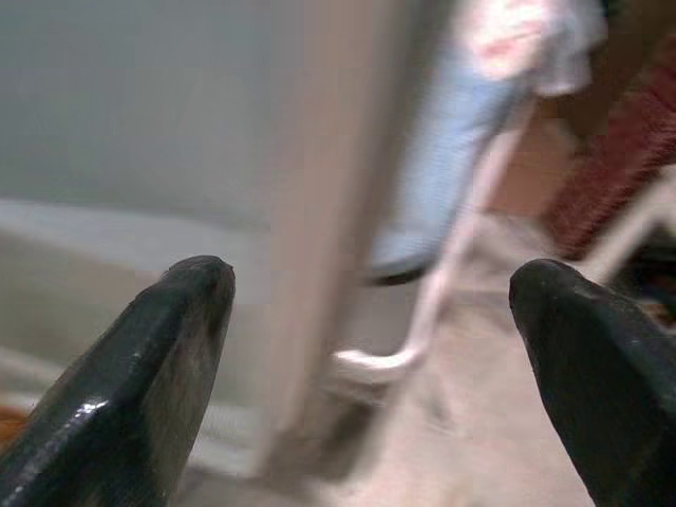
What is the distance between the camera and the point at (126,349)?
Options: 12.5 cm | 6.2 cm
Answer:
6.2 cm
Need the closer of the point at (343,485) and the point at (479,47) to the camera.
Options: the point at (343,485) | the point at (479,47)
Answer:
the point at (479,47)
need distance the point at (653,120) to the point at (343,485)
Options: 53.7 cm | 27.5 cm | 204.4 cm | 104.7 cm
Answer:
104.7 cm
